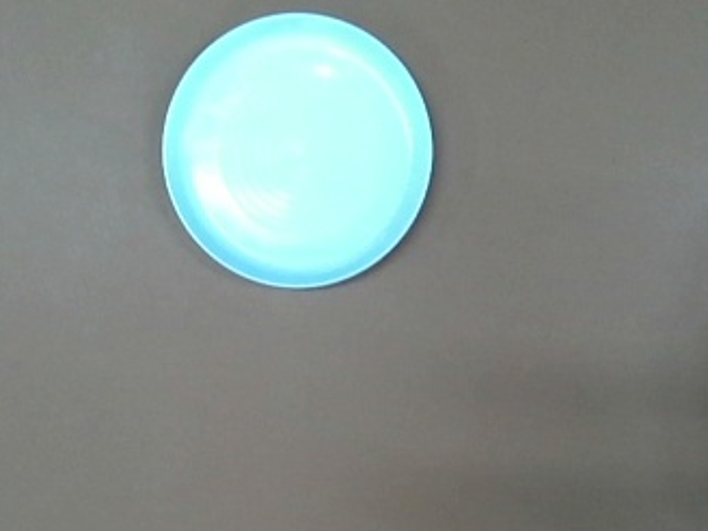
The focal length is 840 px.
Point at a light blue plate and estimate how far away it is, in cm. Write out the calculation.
Position in the image: (296, 121)
Edges: (284, 284), (311, 16)
Size in pixels = sqrt((311 - 284)^2 + (284 - 16)^2) = 269 px
Actual size ≈ 18.2 cm
Depth = focal length * actual size / size in pixels = 840 * 18.2 / 269 = 56.8 cm
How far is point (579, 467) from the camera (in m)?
0.613
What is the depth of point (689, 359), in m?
0.604
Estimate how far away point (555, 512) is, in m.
0.616
